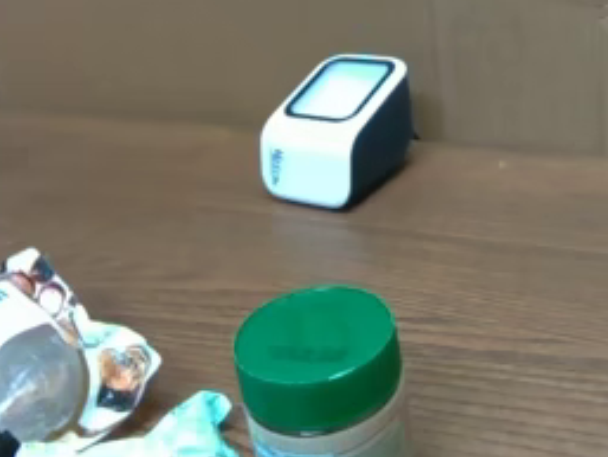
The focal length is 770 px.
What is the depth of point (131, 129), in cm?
84.8
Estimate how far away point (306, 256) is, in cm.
53.9
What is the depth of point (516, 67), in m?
0.649
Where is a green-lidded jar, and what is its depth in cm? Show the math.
Location: (315, 342)
Edges: (252, 425), (405, 398)
Size in the image = √((405 − 252)² + (425 − 398)²) = 155 px
True size ≈ 6.1 cm
Depth = focal length × true size ÷ size in the image = 770 × 6.1 ÷ 155 = 30.3 cm
